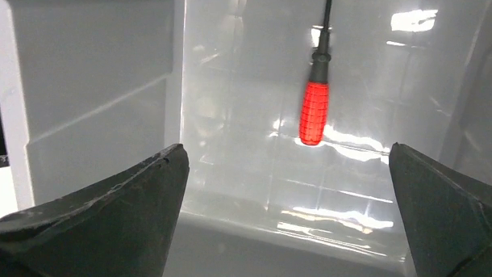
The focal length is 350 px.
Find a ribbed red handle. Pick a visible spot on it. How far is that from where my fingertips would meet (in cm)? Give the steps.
Where the fingertips would meet: at (287, 150), depth ≈ 14.9 cm
Ribbed red handle: at (314, 109), depth ≈ 30.0 cm
Forward = object depth − fingertip depth = 30.0 − 14.9 = 15.1 cm
Right of the fingertips ≈ 2.2 cm
Down from the fingertips ≈ -1.7 cm
Total distance = √(forward² + right² + down²) = √(15.1² + 2.2² + (-1.7)²) = 15.4 cm
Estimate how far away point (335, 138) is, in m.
0.327
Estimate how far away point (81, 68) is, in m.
0.210
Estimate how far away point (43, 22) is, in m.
0.178
